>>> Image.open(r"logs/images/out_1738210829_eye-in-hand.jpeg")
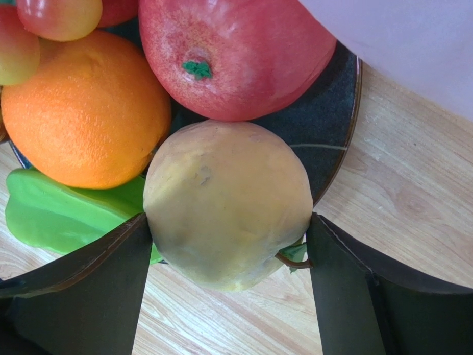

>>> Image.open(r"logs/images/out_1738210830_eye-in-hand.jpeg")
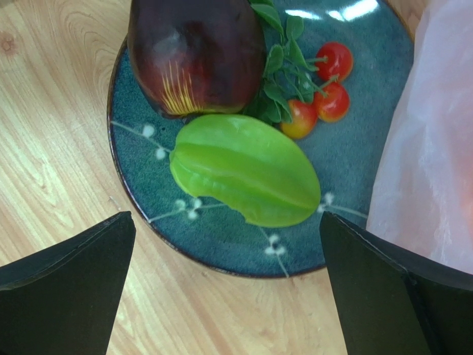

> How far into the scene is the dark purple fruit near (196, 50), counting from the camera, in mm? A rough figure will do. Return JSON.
{"answer_mm": 154}
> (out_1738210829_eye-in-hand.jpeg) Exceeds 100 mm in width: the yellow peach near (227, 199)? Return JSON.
{"answer": false}
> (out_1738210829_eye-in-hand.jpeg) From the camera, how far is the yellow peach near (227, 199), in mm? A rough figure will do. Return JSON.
{"answer_mm": 117}
